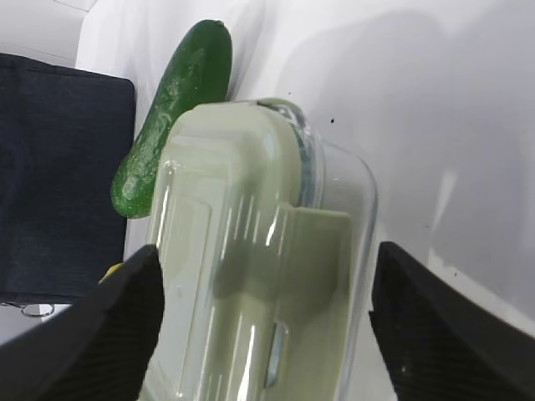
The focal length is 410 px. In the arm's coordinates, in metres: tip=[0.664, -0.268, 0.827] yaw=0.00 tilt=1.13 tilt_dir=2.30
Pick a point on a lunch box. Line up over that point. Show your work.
Lunch box: pixel (252, 251)
Where the gripper would land: (265, 271)
Error right in the image ≈ -0.002 m
Error up in the image ≈ 0.006 m
Image right, in the arm's axes = (cos(yaw), sin(yaw)) = (cos(0.00), sin(0.00)) = (1.000, 0.000)
Image up, in the arm's axes = (-sin(yaw), cos(yaw)) = (0.000, 1.000)
Move = error right × image right + error up × image up = -0.002 × (1.000, 0.000) + 0.006 × (0.000, 1.000) = (-0.002, 0.006) m
Goal = tip + move = (0.664, -0.268) + (-0.002, 0.006) = (0.662, -0.262) m
Length of the move = √((-0.002)² + 0.006²) = 0.006 m
Lined up already (within 0.02 m)? 0.006 < 0.02, so yes
